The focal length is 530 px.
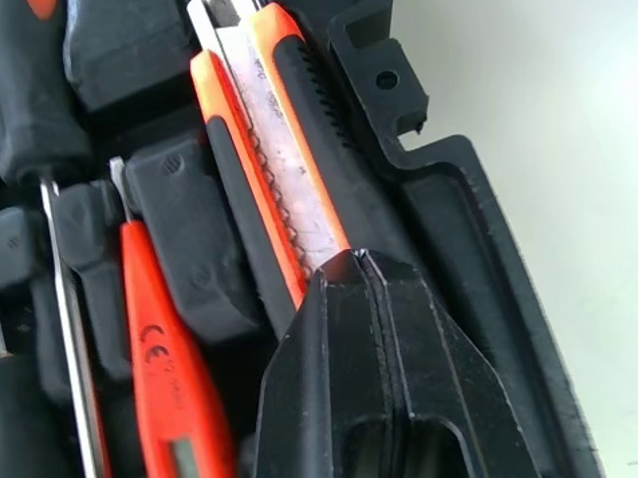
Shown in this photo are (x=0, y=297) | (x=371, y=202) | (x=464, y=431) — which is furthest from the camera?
(x=0, y=297)

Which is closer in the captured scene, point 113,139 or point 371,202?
point 371,202

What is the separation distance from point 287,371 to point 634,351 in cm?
9.4

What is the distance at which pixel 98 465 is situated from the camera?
4.61 inches

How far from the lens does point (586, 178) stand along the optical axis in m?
0.132

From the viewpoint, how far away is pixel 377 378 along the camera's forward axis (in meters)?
0.062

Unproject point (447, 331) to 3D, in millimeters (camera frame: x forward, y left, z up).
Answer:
(70, -17, -12)

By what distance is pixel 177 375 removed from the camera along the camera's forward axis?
115 mm

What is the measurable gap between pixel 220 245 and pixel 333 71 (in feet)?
0.158

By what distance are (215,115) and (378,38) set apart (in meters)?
0.043

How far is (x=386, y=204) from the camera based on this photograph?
11.0cm

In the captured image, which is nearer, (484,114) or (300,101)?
(300,101)

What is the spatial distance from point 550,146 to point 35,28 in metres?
0.143

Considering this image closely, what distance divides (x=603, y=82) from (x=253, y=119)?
0.299 ft

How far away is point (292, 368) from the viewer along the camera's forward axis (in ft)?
0.216

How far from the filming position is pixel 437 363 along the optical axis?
0.065m

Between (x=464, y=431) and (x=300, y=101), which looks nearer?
(x=464, y=431)

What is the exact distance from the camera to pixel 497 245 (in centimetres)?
10.4

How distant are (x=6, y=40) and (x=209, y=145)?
2.70 inches

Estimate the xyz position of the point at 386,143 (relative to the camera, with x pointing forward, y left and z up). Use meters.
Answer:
(0.112, -0.014, 0.020)

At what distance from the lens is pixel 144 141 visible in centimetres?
14.8

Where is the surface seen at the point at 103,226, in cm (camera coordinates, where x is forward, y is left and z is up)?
(12.8, 5.2, 0.3)

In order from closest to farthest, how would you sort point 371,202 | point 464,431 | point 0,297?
1. point 464,431
2. point 371,202
3. point 0,297
